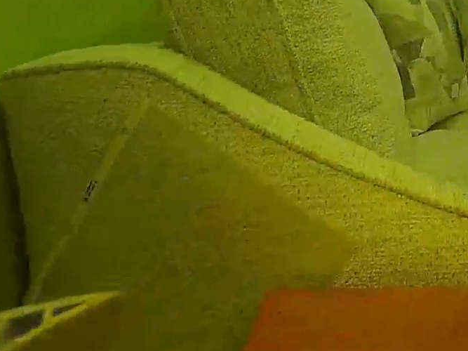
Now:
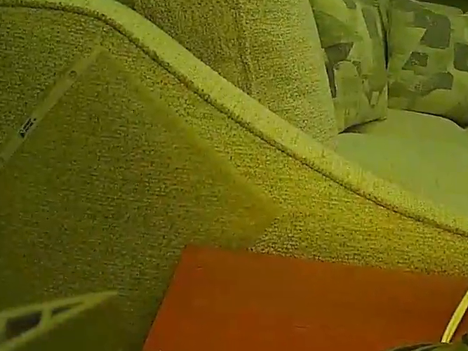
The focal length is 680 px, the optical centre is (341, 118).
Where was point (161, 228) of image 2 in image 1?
[239, 275]
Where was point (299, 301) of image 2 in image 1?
[388, 338]
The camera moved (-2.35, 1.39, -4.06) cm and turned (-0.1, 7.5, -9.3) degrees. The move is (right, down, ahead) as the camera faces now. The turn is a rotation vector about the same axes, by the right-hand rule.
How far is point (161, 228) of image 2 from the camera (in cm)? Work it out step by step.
Match in image 1: (239, 275)
Lens distortion: small
Corrected for the turn = (239, 275) rotated by (0.1, -7.5, 9.3) degrees = (121, 252)
Disparity in x = 121 − 161 = -40 px
Pixels from centre = 121 − 341 = -220 px
Depth = (focal length × move right − pixels from centre × move ahead) ÷ disparity = (680 × (-2.35) − (-220) × (-4.06)) ÷ (-40) = (-1598 − 893.2) ÷ (-40) = -2491.2 ÷ (-40) = 62.3 cm
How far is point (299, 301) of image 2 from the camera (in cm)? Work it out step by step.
Match in image 1: (388, 338)
Lens distortion: small
Corrected for the turn = (388, 338) rotated by (0.1, -7.5, 9.3) degrees = (263, 335)
Disparity in x = 263 − 299 = -36 px
Pixels from centre = 263 − 341 = -78 px
Depth = (focal length × move right − pixels from centre × move ahead) ÷ disparity = (680 × (-2.35) − (-78) × (-4.06)) ÷ (-36) = (-1598 − 316.68) ÷ (-36) = -1914.68 ÷ (-36) = 53.2 cm
